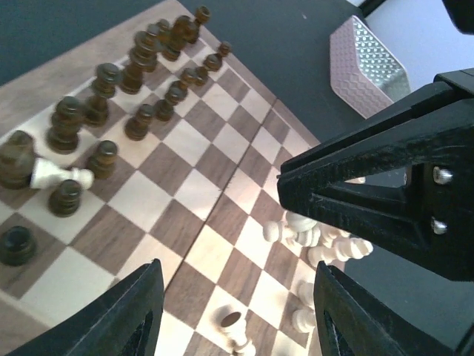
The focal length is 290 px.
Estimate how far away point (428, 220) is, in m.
0.112
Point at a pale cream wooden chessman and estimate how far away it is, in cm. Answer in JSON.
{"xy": [354, 248], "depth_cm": 21.9}
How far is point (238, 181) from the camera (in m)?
0.237
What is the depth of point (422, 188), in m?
0.113
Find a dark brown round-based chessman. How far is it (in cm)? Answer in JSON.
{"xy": [68, 118], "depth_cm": 14.1}
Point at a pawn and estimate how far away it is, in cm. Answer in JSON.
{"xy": [137, 126], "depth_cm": 18.6}
